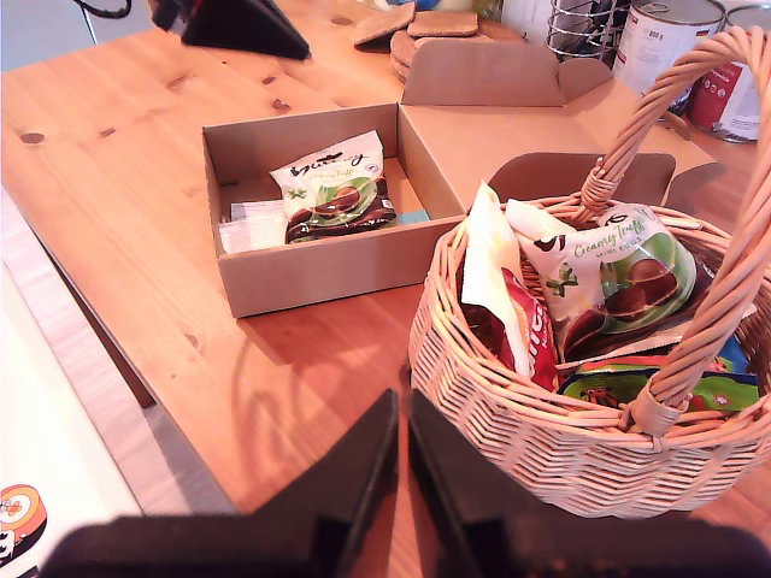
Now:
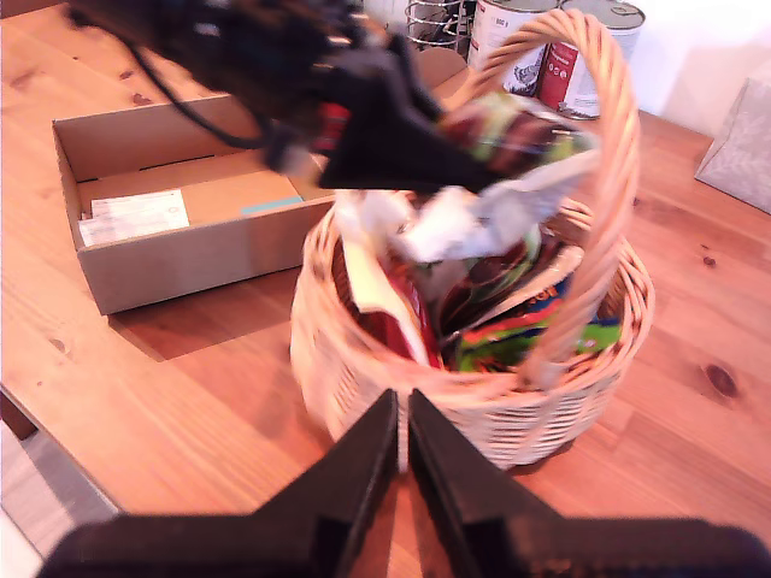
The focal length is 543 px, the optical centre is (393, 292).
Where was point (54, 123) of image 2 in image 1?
[204, 129]
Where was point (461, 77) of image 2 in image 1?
[605, 90]
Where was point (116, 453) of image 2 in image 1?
[236, 454]
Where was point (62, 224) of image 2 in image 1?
[203, 224]
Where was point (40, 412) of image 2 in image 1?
[171, 404]
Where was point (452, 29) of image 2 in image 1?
[597, 40]
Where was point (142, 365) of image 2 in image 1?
[266, 369]
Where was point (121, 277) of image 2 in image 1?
[254, 283]
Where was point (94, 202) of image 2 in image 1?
[233, 206]
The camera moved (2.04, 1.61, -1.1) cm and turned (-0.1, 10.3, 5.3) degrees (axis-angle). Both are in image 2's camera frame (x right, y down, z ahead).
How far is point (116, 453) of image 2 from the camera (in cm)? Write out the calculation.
Match in image 1: (236, 454)
Lens distortion: small
Without the rotation = (236, 454) rotated by (0.1, -10.3, -5.3) degrees = (141, 484)
Parallax in y = 484 - 453 = 31 px
Pixels from centre = 484 - 292 = 192 px
Depth = (focal length · move down - pixels from centre · move ahead) / parallax = (543 · 1.61 - 192 · (-1.1)) / 31 = (874.23 - (-211.2)) / 31 = 1085.43 / 31 = 35.0 cm
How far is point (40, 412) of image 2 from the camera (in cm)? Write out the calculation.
Match in image 1: (171, 404)
Lens distortion: small
Without the rotation = (171, 404) rotated by (0.1, -10.3, -5.3) degrees = (60, 440)
Parallax in y = 440 - 412 = 28 px
Pixels from centre = 440 - 292 = 148 px
Depth = (focal length · move down - pixels from centre · move ahead) / parallax = (543 · 1.61 - 148 · (-1.1)) / 28 = (874.23 - (-162.8)) / 28 = 1037.03 / 28 = 37.0 cm
